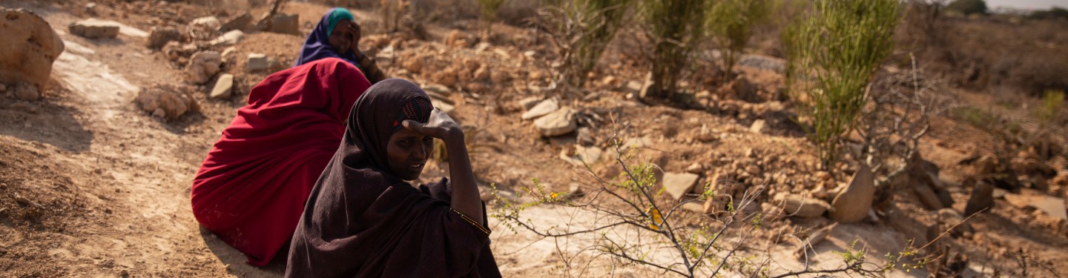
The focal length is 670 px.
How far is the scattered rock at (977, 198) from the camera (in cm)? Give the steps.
Edges: (982, 181), (967, 216)
Actual size ≈ 32.9 cm
Apparent size = √((982 − 967)² + (216 − 181)²) = 38 px
Distance from the camera = focal length × actual size / apparent size = 670 × 32.9 / 38 = 580.1 cm
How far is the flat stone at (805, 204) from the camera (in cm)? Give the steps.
Edges: (772, 199), (831, 209)
Actual size ≈ 39.1 cm
Apparent size = √((831 − 772)² + (209 − 199)²) = 60 px
Distance from the camera = focal length × actual size / apparent size = 670 × 39.1 / 60 = 436.6 cm
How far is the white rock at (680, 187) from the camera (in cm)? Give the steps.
Edges: (662, 178), (699, 178)
Actual size ≈ 25.8 cm
Apparent size = 699 − 662 = 37 px
Distance from the camera = focal length × actual size / apparent size = 670 × 25.8 / 37 = 467.2 cm
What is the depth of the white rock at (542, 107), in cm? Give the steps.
Edges: (521, 116), (559, 102)
Actual size ≈ 37.6 cm
Apparent size = √((559 − 521)² + (116 − 102)²) = 40 px
Distance from the camera = focal length × actual size / apparent size = 670 × 37.6 / 40 = 629.8 cm
